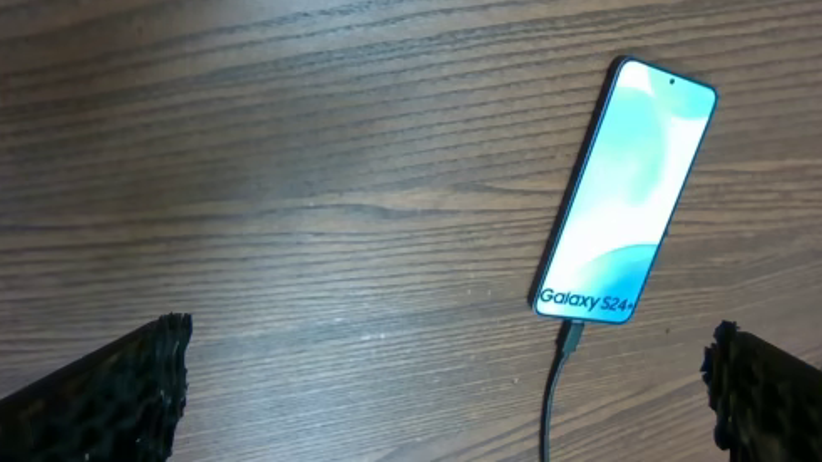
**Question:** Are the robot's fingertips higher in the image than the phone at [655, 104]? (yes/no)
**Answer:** no

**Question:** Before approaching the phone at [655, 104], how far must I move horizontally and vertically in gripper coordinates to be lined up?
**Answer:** 0.112 m to the right, then 0.034 m down

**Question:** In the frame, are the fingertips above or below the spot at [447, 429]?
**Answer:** above

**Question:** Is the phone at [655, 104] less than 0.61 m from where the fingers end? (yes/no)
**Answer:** yes

